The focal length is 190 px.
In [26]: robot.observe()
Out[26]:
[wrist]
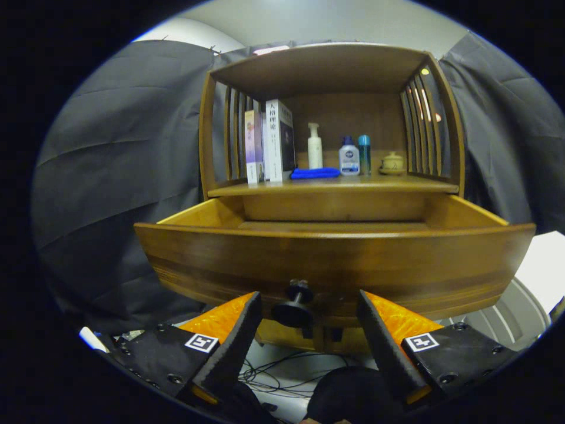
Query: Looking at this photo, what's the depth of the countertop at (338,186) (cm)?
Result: 32.8 cm.
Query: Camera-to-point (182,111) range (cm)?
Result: 85.9 cm.
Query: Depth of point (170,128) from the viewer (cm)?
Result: 83.1 cm.
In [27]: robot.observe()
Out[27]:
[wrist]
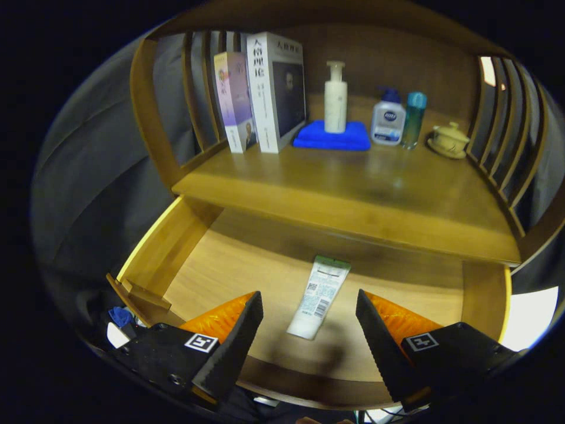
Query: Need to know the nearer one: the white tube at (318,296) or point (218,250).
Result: The white tube at (318,296).
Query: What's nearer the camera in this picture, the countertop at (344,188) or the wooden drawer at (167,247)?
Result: The countertop.
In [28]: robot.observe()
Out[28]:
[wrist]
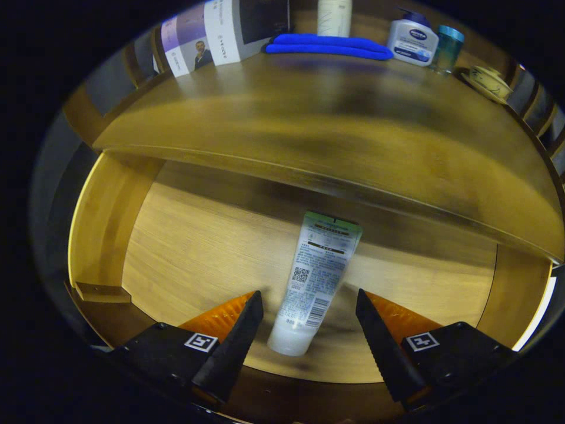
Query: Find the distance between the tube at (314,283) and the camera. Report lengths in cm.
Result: 14.7 cm.
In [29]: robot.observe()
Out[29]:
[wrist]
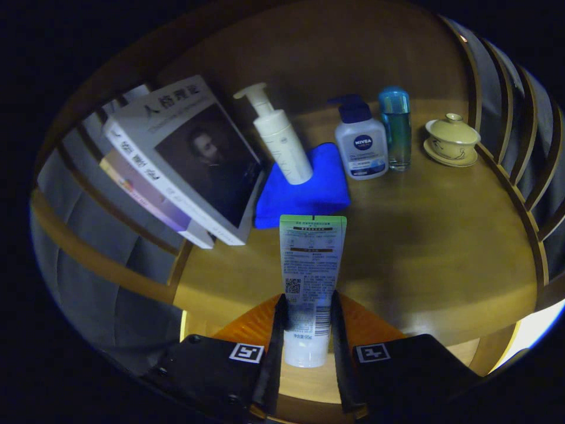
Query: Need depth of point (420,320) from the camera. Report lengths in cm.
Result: 11.5 cm.
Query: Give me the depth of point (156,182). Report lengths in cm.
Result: 17.7 cm.
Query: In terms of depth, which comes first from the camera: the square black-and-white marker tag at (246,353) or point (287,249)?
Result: The square black-and-white marker tag at (246,353).
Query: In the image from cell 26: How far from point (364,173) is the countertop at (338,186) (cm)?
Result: 26.5 cm.
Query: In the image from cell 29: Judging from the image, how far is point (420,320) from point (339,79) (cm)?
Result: 35.9 cm.
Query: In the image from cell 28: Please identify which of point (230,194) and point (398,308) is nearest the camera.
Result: Point (398,308).
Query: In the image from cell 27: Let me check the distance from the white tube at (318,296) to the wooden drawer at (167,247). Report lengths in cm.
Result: 25.5 cm.
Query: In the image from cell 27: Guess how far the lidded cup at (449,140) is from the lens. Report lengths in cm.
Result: 23.5 cm.
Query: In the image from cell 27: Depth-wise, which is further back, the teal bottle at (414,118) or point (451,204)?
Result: The teal bottle at (414,118).
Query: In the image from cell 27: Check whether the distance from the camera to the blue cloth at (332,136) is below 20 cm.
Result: No.
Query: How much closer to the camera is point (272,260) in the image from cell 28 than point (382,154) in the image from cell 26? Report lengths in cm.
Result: 39.3 cm.
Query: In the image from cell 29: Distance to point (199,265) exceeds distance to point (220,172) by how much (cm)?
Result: 4.8 cm.
